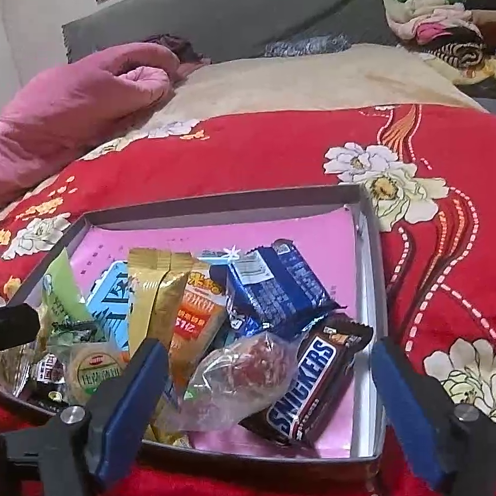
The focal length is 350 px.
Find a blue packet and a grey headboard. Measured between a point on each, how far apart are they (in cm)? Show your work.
Blue packet: pixel (274, 292), depth ≈ 20.4 cm
Grey headboard: pixel (233, 11), depth ≈ 167.1 cm
Difference in the image plane ≈ 141.2 cm
Depth difference = 167.1 − 20.4 = 146.7 cm
Distance = √(difference in the image plane² + depth difference²) = √(141.2² + 146.7²) = 203.6 cm
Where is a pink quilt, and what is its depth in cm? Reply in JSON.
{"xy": [83, 103], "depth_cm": 70.2}
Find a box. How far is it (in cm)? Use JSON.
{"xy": [283, 204], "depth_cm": 31.2}
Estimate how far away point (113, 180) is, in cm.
49.1
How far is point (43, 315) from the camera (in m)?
0.22
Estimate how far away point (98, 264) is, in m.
0.32
